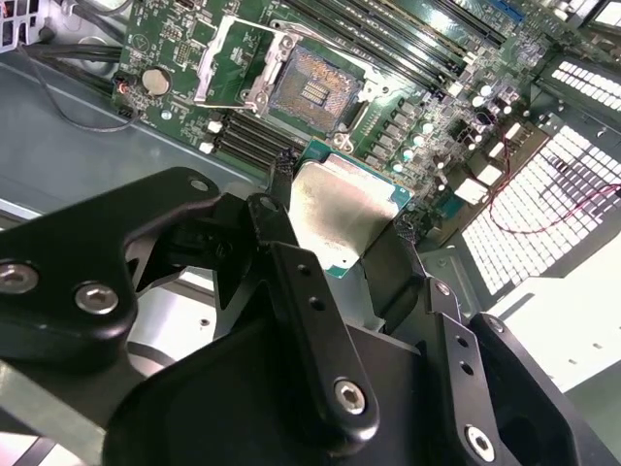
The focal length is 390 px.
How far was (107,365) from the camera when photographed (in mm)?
63

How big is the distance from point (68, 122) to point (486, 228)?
0.327 metres

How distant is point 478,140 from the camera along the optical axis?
0.307m

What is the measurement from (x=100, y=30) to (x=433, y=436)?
0.350m

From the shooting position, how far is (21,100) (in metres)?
0.269

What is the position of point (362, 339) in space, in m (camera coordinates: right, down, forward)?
(0.012, 0.025, 0.088)

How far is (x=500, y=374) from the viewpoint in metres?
0.103

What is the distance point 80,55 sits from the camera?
0.298 metres

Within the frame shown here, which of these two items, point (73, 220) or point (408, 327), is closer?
point (73, 220)

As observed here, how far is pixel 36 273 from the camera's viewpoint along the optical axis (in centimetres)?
6.2

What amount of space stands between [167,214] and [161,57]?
25.1cm

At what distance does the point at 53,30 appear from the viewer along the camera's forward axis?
296 mm

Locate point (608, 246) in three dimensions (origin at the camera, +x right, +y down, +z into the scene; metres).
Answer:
(0.154, 0.008, 0.195)

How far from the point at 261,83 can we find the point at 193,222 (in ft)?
0.717

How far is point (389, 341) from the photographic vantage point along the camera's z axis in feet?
0.301

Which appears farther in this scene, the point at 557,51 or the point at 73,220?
the point at 557,51

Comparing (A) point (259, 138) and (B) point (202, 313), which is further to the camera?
(B) point (202, 313)
